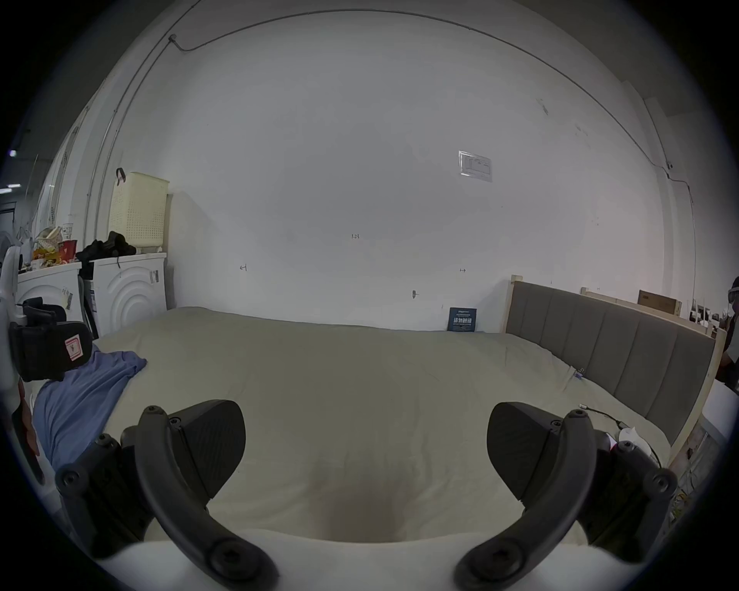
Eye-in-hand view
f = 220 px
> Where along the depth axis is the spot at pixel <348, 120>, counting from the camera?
38.8 in
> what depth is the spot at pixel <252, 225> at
42.7 in
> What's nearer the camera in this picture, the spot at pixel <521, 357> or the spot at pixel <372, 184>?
the spot at pixel <521, 357>
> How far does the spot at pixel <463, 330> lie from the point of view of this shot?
47.2 in
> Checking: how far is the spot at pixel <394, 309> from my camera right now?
46.3 in
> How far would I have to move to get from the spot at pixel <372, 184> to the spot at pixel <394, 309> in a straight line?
27.1 in
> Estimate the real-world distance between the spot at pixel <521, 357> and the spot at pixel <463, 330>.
18.8 in
